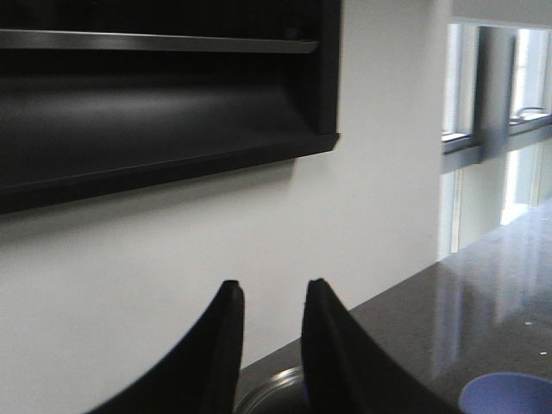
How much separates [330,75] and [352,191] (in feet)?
0.73

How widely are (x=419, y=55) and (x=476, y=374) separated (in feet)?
1.58

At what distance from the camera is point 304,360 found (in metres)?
0.09

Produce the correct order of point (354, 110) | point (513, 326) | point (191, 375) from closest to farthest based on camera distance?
point (191, 375)
point (354, 110)
point (513, 326)

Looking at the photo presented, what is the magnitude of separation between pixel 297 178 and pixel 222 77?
188 mm

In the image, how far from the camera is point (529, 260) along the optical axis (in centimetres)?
87.3

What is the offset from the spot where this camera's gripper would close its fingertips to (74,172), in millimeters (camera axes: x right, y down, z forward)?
(-157, -46, 217)

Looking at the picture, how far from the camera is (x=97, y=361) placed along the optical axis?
0.45m

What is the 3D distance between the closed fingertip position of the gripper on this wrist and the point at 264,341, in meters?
0.53

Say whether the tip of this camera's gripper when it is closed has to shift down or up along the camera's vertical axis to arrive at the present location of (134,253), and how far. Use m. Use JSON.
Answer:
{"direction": "down", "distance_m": 0.034}

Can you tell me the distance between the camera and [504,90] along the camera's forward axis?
151.6 cm

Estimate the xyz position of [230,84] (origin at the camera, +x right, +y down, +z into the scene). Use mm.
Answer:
(-49, -112, 457)

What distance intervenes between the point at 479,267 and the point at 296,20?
639 millimetres

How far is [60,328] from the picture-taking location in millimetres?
416

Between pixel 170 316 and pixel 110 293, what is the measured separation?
8.2 centimetres

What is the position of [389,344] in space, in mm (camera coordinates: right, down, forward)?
(168, 230, 636)

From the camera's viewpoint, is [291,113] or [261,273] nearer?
[291,113]

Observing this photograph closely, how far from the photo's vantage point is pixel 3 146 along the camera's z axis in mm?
318

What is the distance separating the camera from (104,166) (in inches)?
13.66

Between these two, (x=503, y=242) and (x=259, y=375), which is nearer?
(x=259, y=375)

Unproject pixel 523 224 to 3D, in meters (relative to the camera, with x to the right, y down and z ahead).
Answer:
(0.609, 0.086, 1.056)

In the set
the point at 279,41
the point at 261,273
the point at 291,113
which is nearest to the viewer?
the point at 279,41

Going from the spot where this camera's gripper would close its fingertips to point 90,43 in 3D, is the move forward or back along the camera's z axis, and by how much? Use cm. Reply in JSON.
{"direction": "forward", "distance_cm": 20.3}

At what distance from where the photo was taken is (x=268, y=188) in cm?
54.9

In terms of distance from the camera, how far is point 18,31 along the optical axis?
289 millimetres
